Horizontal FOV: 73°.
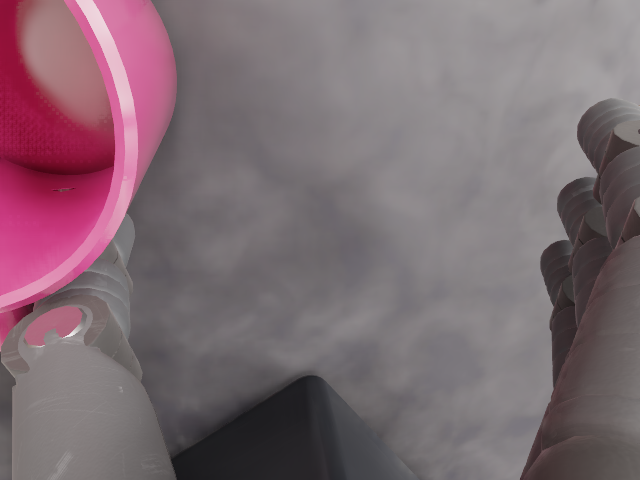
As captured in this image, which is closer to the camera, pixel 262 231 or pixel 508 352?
pixel 262 231

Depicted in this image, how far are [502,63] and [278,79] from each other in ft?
0.300

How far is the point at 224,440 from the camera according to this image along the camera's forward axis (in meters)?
0.224

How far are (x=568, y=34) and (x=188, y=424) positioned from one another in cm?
25.8

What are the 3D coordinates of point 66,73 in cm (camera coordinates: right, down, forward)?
(-8.5, -5.6, 14.3)

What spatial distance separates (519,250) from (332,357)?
0.112 metres

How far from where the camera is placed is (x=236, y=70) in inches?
6.22

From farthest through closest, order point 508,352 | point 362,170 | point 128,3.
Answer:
point 508,352, point 362,170, point 128,3

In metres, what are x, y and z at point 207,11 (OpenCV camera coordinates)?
(-0.039, -0.079, 0.148)

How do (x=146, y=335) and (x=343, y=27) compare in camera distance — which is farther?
(x=146, y=335)

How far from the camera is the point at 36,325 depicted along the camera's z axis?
3.50 inches

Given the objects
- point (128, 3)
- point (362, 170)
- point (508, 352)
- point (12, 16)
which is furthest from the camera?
point (508, 352)

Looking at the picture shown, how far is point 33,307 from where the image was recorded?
0.101 metres

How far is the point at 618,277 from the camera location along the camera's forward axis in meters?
0.061

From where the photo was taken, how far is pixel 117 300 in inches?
4.11

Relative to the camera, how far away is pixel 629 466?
38 millimetres

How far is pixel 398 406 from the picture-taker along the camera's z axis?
256 mm

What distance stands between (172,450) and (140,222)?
139 millimetres

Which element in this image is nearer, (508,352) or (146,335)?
(146,335)

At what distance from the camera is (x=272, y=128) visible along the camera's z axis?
17.0 cm

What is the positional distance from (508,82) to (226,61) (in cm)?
11.5

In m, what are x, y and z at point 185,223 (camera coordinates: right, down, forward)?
(-0.057, -0.007, 0.181)

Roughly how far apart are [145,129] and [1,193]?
0.079 metres
